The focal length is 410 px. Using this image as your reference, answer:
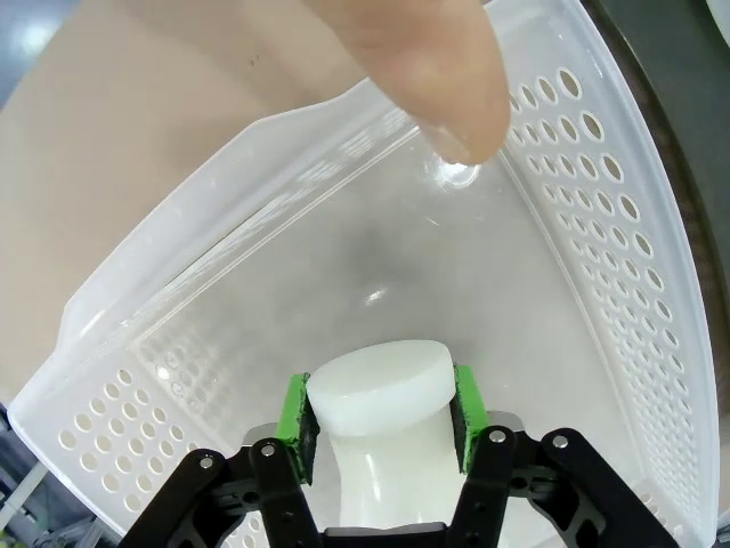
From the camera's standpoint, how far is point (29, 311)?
0.167m

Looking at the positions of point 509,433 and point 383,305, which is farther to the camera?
point 383,305

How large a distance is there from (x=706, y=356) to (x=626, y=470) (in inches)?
6.10

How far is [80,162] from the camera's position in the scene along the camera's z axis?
144 millimetres

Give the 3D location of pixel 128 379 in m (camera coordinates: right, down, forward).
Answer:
(-0.105, 0.045, 0.160)

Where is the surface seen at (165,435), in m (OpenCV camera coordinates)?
(-0.089, 0.070, 0.162)

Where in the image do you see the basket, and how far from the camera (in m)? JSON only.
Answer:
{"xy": [593, 206], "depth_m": 0.114}

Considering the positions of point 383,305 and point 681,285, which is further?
point 383,305

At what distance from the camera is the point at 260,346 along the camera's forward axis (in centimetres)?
17.0

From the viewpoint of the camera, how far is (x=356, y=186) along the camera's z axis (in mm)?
148

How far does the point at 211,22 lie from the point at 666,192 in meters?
0.157

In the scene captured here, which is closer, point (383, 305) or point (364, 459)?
point (364, 459)

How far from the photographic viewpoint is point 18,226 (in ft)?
0.499

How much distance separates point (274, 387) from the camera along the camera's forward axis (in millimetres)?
177

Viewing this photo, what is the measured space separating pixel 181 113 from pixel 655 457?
11.71 inches

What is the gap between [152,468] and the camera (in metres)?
0.145

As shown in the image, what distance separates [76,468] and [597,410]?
23.6 cm

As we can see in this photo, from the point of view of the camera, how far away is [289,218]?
0.152 m
